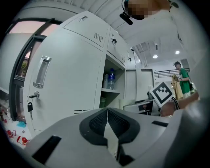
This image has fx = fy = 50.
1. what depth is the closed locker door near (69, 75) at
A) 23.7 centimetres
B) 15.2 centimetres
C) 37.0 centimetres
B
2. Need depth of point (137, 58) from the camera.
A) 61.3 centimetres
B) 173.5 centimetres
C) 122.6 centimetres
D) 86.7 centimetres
D
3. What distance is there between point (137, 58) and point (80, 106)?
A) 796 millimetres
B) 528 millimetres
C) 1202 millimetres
C
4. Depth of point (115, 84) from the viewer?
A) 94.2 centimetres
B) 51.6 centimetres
B
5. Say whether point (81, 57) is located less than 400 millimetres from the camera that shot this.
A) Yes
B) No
A
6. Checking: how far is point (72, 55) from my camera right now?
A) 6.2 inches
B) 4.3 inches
A
